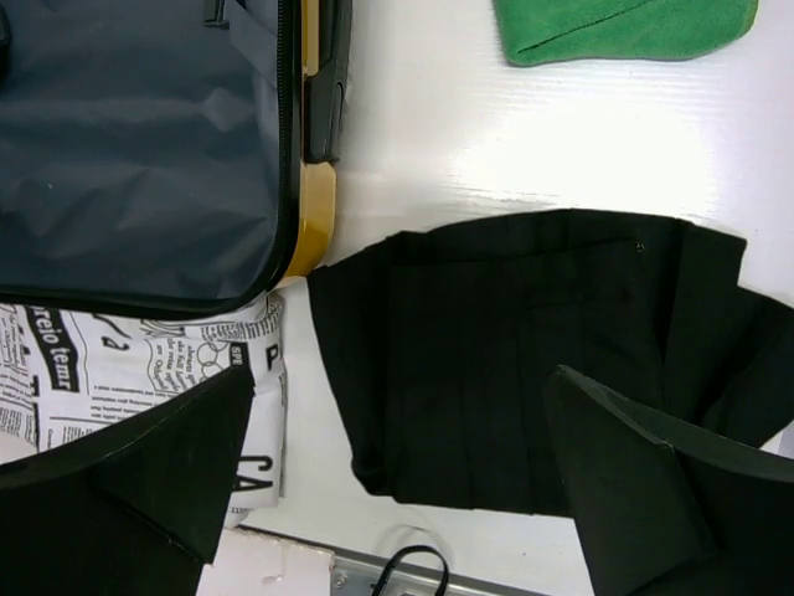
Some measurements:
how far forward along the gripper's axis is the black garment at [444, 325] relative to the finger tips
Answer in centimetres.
12.4 cm
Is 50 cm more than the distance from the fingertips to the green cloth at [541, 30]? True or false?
True
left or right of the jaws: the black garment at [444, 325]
Right
